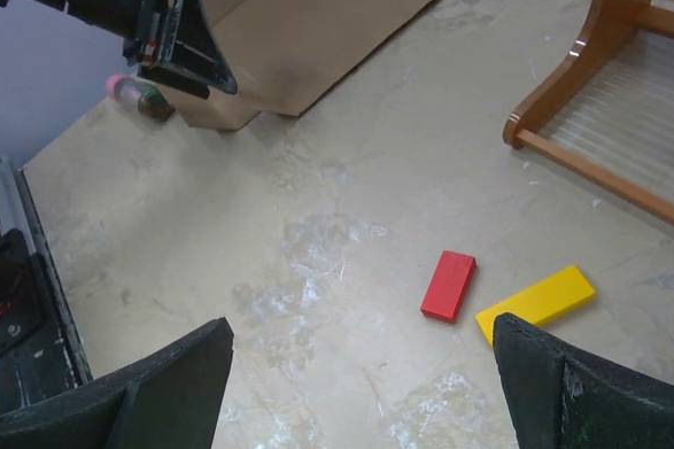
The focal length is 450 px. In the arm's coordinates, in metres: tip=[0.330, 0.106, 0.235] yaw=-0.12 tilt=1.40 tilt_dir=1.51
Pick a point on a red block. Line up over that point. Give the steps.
Red block: pixel (449, 284)
Where the gripper would land: (459, 429)
Error right in the image: about 0.005 m (measured parallel to the ground, though from here the point appears left of the landing spot)
Error up in the image: about 0.113 m
Image right, in the arm's axes = (cos(yaw), sin(yaw)) = (cos(-0.12), sin(-0.12)) = (0.993, -0.120)
Image up, in the arm's axes = (-sin(yaw), cos(yaw)) = (0.120, 0.993)
Move = error right * image right + error up * image up = 0.005 * (0.993, -0.120) + 0.113 * (0.120, 0.993) = (0.019, 0.112) m
Goal = tip + move = (0.330, 0.106) + (0.019, 0.112) = (0.349, 0.218) m
Distance to move = sqrt(0.019^2 + 0.112^2) = 0.114 m
Lined up before moving (within 0.02 m)? 0.114 >= 0.02, so no
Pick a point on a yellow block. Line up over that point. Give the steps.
Yellow block: pixel (554, 296)
Where the gripper would land: (459, 429)
Error right in the image: about 0.083 m
Error up in the image: about 0.090 m
Image right, in the arm's axes = (cos(yaw), sin(yaw)) = (cos(-0.12), sin(-0.12)) = (0.993, -0.120)
Image up, in the arm's axes = (-sin(yaw), cos(yaw)) = (0.120, 0.993)
Move = error right * image right + error up * image up = 0.083 * (0.993, -0.120) + 0.090 * (0.120, 0.993) = (0.093, 0.079) m
Goal = tip + move = (0.330, 0.106) + (0.093, 0.079) = (0.423, 0.185) m
Distance to move = sqrt(0.093^2 + 0.079^2) = 0.122 m
Lined up before moving (within 0.02 m)? 0.122 >= 0.02, so no
